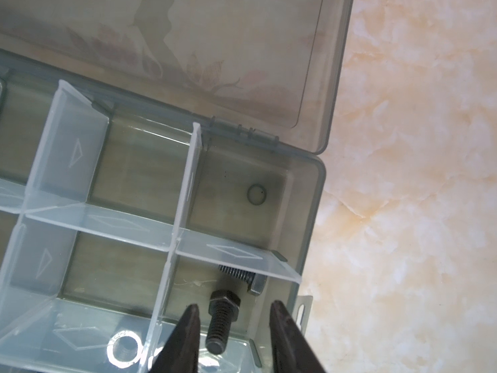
(1) The short black bolt at column 224, row 300 right of the gripper? Yes or no?
Solution: no
(2) Where along the depth axis is the short black bolt at column 224, row 300, counting from the camera?
Solution: 16.5 centimeters
